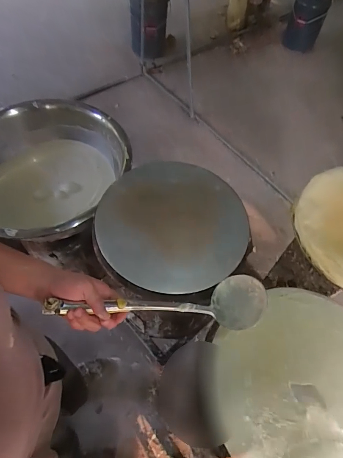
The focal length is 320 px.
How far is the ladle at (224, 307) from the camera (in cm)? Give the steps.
Endpoints: (43, 303), (267, 301)
Real size ≈ 35.5 cm
Size in pixels = √((267 - 43)² + (303 - 301)²) = 224 px
Depth = focal length × real size / size in pixels = 320 × 35.5 / 224 = 50.7 cm
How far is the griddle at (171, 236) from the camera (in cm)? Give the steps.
Endpoints: (93, 227), (249, 227)
Real size ≈ 41.4 cm
Size in pixels = 249 - 93 = 156 px
Depth = focal length × real size / size in pixels = 320 × 41.4 / 156 = 84.9 cm
